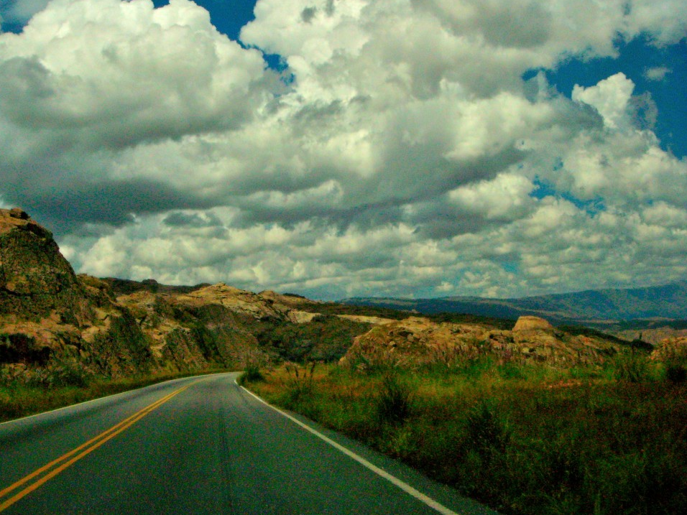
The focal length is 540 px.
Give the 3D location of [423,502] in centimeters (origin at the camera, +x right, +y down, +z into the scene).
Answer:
(98, 300, 664)

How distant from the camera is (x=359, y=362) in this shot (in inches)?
1014

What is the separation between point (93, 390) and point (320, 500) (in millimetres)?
25377

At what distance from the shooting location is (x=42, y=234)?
48245 mm

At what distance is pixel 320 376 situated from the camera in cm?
3084

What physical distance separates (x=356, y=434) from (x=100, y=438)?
5.72 metres

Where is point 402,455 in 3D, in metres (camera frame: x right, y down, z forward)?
(1.05, 3.54, 9.70)

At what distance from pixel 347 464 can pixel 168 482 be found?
9.31 ft

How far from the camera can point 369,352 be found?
34.6 metres

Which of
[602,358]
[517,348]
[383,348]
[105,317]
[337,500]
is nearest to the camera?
[337,500]

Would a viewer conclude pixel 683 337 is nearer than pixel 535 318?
Yes

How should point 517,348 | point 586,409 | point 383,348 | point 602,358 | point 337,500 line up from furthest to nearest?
point 383,348 → point 517,348 → point 602,358 → point 586,409 → point 337,500

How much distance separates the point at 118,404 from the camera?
22.1 m

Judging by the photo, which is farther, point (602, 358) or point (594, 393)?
point (602, 358)

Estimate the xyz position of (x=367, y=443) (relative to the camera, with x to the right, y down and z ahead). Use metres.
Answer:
(0.51, 3.91, 11.41)

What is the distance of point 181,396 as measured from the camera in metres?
26.6

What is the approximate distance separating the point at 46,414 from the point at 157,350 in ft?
166

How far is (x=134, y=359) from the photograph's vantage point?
52504 millimetres

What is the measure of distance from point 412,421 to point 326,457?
301 centimetres

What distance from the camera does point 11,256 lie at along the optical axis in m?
42.2

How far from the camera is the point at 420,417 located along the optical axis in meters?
12.3

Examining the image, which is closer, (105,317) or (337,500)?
(337,500)

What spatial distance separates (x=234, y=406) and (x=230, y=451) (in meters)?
11.2
